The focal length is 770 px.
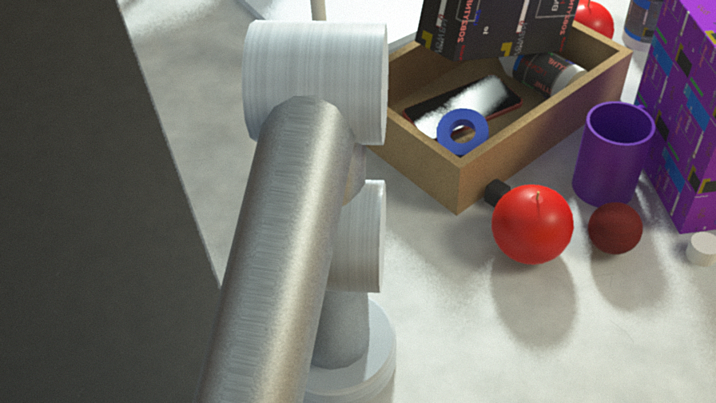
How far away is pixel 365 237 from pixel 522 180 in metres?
0.387

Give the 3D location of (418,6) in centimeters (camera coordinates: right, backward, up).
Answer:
(8.9, -113.5, 28.6)

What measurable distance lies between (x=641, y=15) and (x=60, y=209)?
1712mm

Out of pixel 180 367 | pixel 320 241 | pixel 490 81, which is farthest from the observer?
pixel 180 367

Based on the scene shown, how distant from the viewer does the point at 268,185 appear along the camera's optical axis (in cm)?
51.3

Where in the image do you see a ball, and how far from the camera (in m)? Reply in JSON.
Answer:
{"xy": [615, 228], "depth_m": 0.787}

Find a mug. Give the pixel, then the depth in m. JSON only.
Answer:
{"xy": [610, 160], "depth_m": 0.817}

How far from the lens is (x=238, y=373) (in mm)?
467

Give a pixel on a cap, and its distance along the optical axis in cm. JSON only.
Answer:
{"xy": [702, 249], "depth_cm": 79.8}

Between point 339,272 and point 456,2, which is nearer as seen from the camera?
point 339,272

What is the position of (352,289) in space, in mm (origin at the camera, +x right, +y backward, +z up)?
(-4, -596, -68)

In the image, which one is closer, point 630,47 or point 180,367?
point 630,47

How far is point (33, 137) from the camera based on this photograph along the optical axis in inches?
94.77

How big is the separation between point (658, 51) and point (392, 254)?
0.362m

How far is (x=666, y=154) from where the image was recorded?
2.773 feet

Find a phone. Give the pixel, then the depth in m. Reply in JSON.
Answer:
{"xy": [467, 95], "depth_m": 0.995}

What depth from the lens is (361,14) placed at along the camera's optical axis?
1.126m

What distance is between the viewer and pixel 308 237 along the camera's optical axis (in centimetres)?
50.2

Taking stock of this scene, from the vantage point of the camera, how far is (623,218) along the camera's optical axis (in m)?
0.788

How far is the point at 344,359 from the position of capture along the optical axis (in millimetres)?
694

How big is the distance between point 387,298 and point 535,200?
0.596 feet
